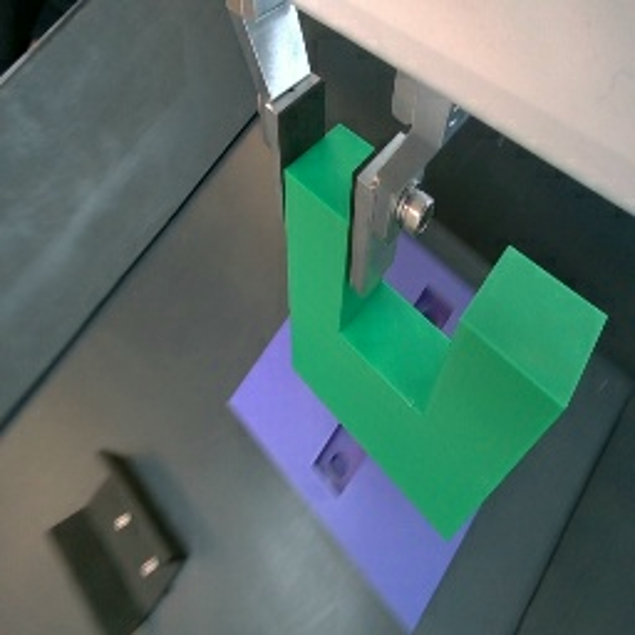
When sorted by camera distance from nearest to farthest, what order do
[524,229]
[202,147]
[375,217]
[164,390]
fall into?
[375,217] → [524,229] → [164,390] → [202,147]

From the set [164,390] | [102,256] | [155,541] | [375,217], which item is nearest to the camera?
[375,217]

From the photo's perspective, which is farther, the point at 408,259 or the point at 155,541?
the point at 408,259

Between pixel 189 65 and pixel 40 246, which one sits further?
pixel 189 65

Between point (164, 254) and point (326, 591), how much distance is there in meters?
0.374

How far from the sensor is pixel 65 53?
1.536 feet

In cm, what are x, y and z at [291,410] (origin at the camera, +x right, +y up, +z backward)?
(-1.9, -7.0, -38.9)

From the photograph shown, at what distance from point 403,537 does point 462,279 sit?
0.239 m

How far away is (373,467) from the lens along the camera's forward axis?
1.192 ft

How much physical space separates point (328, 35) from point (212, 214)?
229mm

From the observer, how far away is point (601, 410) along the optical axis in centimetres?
40.1

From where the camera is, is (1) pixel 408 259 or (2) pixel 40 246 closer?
(1) pixel 408 259

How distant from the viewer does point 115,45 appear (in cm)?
48.9

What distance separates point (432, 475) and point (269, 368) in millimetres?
263

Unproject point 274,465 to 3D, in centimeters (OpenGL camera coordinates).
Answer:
(-4.0, -12.3, -42.9)

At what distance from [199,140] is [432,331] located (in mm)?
476

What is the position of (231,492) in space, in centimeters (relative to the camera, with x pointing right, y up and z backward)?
(-8.7, -14.5, -42.6)

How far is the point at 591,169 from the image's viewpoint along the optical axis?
0.202 ft

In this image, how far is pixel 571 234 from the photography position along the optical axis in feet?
1.221

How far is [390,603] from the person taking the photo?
0.328 m

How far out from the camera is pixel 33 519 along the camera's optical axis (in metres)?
0.446

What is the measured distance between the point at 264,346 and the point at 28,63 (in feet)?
1.230

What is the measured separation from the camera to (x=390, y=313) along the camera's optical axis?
167mm
